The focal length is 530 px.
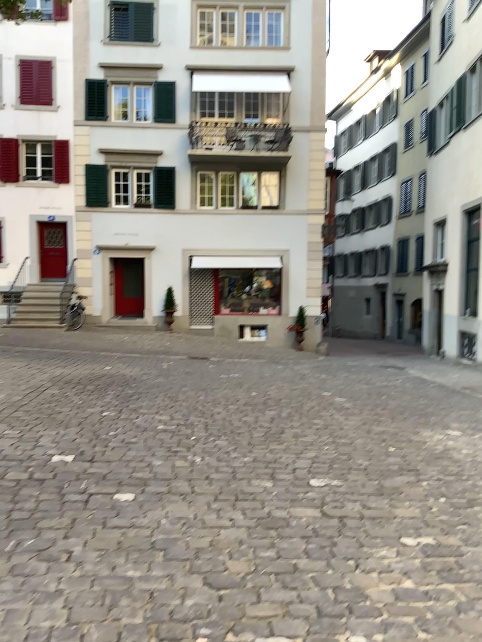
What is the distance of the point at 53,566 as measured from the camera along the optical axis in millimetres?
2455

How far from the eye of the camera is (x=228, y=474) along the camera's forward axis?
12.9 feet

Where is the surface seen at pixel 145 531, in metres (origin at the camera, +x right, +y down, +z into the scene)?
(-0.51, 1.17, 2.88)

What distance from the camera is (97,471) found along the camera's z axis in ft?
12.5

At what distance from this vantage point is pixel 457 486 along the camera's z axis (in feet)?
12.5

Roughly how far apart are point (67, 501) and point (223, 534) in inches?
39.3

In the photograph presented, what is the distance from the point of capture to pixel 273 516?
10.5 feet

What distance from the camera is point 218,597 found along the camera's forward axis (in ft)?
7.63

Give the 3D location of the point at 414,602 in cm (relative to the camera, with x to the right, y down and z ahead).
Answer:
(77, 127, 235)

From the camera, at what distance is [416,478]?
3.94m

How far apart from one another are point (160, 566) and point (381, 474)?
208 centimetres

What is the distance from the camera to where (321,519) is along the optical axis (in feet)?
10.5

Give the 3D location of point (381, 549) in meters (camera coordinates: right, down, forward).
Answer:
(0.75, 1.25, 2.84)

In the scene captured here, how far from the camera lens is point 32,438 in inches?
174
